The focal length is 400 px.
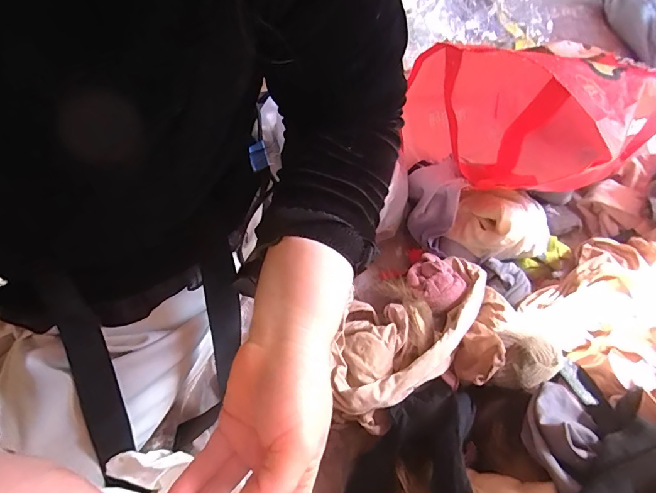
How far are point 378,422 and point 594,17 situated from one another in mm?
969

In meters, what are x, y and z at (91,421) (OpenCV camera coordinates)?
(-0.201, 0.148, 0.339)

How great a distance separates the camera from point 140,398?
0.366m

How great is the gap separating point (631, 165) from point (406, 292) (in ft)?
1.288

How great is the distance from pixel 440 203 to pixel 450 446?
0.868 feet

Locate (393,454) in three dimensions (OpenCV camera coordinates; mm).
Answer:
(58, 183, 353)

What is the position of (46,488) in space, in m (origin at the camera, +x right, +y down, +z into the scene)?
(-0.139, 0.119, 0.197)

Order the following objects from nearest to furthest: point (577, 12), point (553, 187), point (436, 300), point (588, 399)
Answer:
1. point (588, 399)
2. point (436, 300)
3. point (553, 187)
4. point (577, 12)

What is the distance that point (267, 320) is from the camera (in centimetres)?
25.4

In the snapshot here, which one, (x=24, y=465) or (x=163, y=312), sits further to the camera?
(x=163, y=312)

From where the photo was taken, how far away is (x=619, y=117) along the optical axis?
14.28 inches

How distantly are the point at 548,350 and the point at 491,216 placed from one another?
0.186 metres

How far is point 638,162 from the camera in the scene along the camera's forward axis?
564mm

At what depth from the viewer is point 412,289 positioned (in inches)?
17.82

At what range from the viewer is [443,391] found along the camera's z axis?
37.3cm

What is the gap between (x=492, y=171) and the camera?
0.472m

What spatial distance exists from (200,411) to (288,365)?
27.9cm

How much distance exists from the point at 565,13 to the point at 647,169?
1.767ft

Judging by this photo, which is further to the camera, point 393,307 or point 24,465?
point 393,307

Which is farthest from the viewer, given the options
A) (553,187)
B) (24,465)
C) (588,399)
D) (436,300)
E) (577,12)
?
(577,12)

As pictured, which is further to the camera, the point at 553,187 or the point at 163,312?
the point at 553,187

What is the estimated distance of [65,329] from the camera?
335mm

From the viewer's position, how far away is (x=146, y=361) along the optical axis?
0.369 metres
